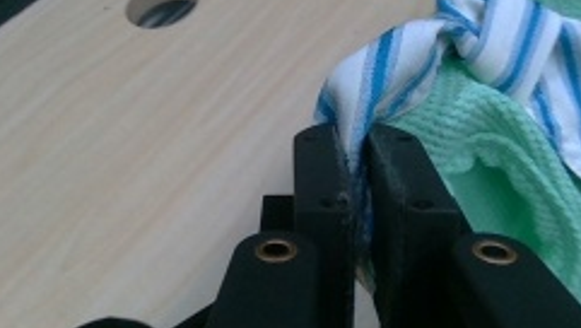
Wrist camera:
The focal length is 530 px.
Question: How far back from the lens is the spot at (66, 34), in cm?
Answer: 34.3 cm.

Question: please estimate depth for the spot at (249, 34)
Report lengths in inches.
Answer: About 12.6 in from the camera.

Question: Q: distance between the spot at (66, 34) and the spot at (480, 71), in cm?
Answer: 30.7 cm

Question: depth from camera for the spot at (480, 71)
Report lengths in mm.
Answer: The depth is 108 mm.

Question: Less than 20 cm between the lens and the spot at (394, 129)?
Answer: yes

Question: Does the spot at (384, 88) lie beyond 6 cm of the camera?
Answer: yes

